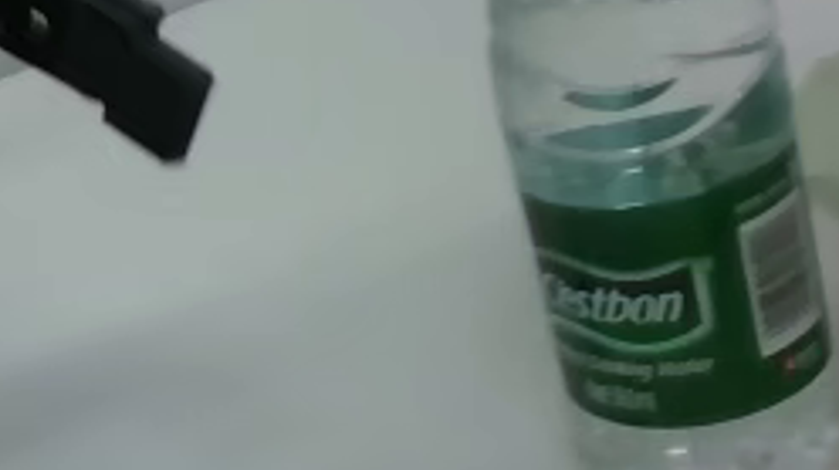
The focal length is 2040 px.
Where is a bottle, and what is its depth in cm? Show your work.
Position in the image: (641, 69)
Endpoints: (507, 134), (785, 76)
Apparent span = √((785 − 507)² + (134 − 76)²) = 284 px
True span ≈ 5.7 cm
Depth = focal length × true span / apparent span = 2040 × 5.7 / 284 = 40.9 cm
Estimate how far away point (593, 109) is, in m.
0.408
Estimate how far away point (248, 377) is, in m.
0.566
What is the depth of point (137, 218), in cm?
68.7
